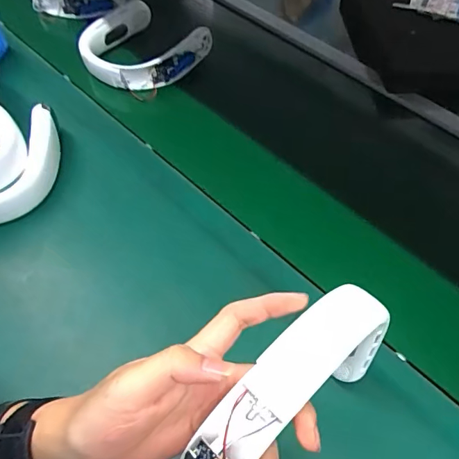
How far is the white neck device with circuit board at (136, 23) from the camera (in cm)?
80.2
